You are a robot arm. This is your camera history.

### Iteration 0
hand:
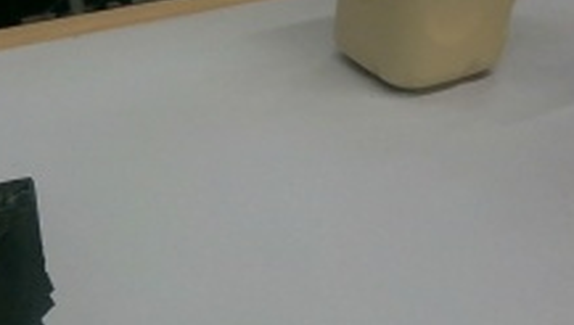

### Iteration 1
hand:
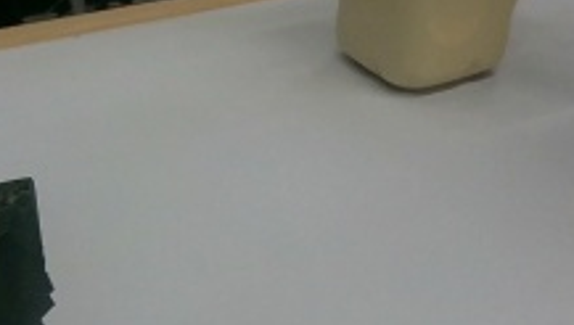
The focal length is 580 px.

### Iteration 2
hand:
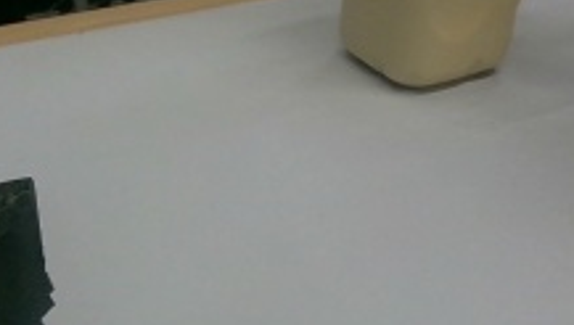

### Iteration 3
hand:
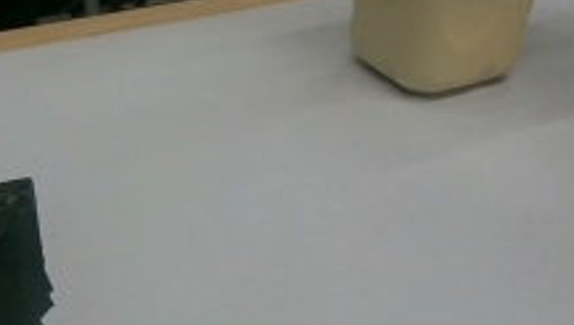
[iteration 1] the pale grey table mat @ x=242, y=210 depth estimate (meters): 0.248
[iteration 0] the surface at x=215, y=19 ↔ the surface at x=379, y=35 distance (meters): 0.157
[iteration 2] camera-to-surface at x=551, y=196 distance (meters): 0.256
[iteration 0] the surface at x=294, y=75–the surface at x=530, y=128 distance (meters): 0.137
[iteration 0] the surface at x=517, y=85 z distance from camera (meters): 0.342
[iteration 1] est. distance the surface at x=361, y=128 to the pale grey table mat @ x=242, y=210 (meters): 0.089
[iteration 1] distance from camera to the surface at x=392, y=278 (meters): 0.215
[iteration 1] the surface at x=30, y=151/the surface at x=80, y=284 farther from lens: surface at x=30, y=151
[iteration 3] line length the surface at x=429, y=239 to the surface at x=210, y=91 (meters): 0.166
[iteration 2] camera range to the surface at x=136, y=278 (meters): 0.214
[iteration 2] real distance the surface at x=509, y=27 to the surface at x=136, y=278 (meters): 0.250
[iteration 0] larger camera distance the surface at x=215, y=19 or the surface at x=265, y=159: surface at x=215, y=19
